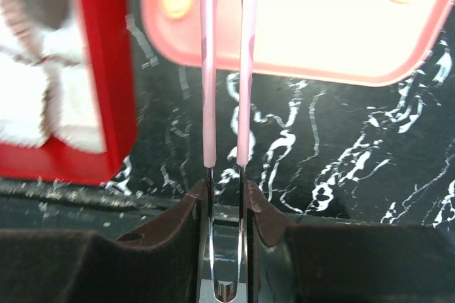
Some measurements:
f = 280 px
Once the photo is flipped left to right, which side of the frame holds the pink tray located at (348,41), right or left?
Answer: left
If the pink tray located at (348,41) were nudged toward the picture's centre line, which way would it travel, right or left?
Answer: left
